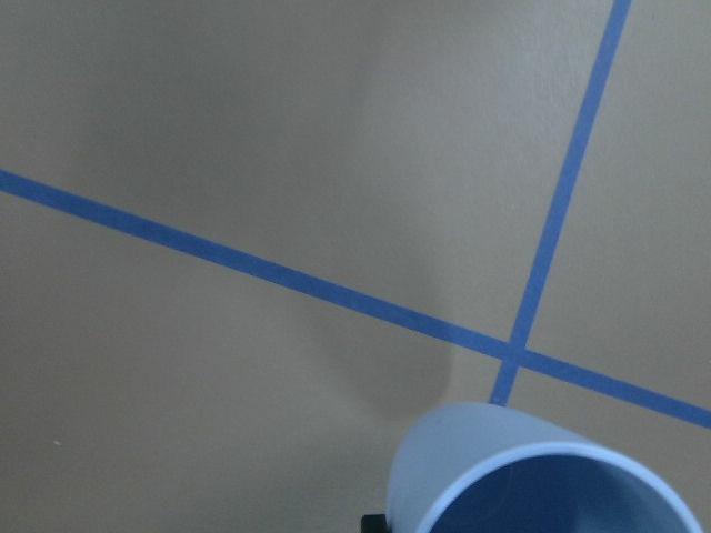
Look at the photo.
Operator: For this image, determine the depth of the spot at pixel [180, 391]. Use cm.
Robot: 25.7 centimetres
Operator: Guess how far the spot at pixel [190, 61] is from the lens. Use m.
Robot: 0.260 metres
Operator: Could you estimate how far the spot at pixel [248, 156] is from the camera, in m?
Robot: 0.263 metres
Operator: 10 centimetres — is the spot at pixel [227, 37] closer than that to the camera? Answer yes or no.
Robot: No
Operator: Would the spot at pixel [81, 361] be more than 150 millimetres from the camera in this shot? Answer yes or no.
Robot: Yes
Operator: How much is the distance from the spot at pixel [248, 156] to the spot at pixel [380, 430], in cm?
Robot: 15.7 centimetres
